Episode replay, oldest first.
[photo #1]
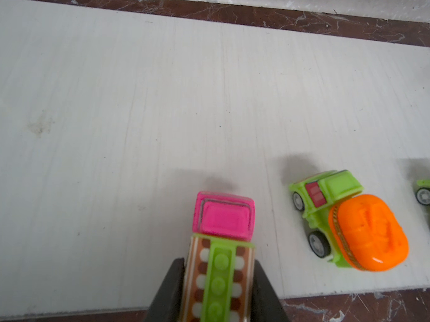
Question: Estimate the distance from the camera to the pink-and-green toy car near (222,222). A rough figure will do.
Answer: about 9 centimeters

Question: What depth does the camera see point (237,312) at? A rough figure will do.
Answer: about 7 centimeters

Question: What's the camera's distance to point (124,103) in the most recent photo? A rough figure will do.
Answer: about 14 centimeters

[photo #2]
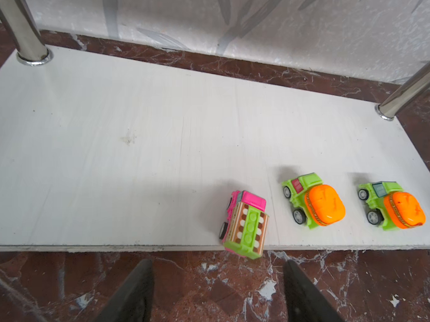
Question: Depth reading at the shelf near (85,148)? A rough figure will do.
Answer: about 19 centimeters

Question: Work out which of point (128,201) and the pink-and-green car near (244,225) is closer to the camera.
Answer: the pink-and-green car near (244,225)

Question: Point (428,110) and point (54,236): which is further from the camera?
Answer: point (428,110)

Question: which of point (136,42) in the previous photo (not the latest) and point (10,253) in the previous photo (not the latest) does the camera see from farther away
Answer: point (136,42) in the previous photo (not the latest)

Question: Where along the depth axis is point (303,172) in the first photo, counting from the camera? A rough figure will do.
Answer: about 14 centimeters

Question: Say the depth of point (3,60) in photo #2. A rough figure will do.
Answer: about 30 centimeters

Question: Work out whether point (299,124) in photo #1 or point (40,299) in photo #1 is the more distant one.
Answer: point (299,124) in photo #1

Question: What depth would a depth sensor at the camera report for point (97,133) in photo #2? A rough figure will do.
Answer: about 20 centimeters

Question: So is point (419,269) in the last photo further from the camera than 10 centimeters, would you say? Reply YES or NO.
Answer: YES

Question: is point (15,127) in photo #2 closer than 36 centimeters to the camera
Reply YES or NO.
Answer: YES

